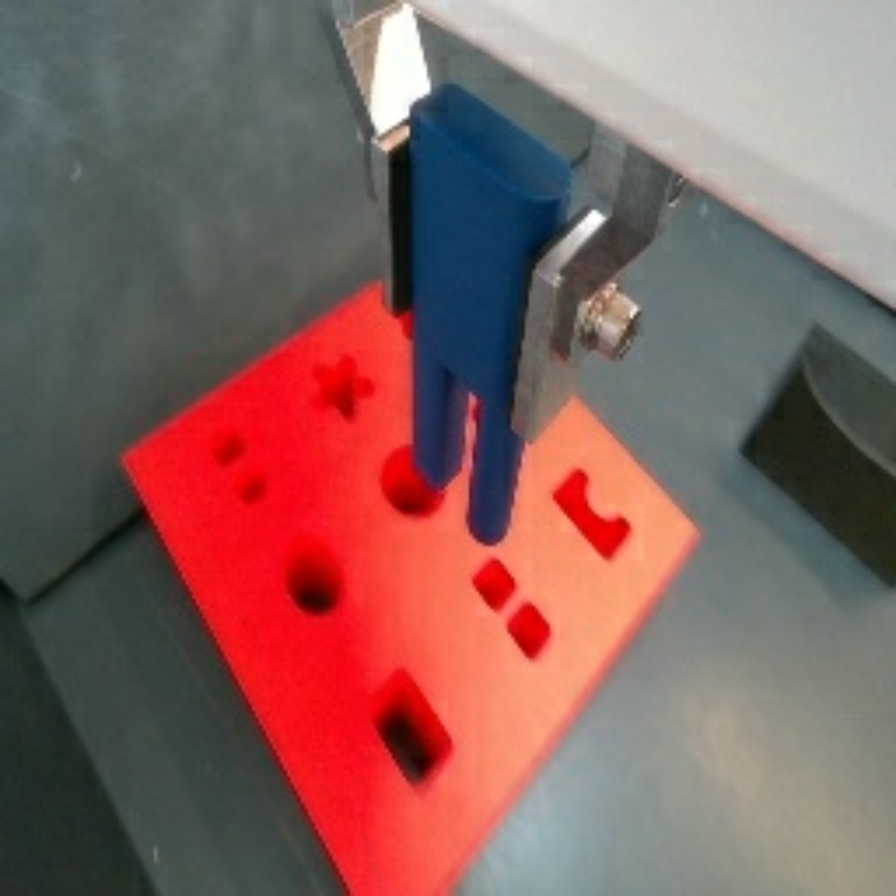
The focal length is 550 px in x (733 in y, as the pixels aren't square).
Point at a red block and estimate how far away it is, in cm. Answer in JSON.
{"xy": [407, 673], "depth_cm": 26.1}
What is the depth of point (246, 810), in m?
0.270
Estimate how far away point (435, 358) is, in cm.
15.2
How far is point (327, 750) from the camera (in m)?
0.240
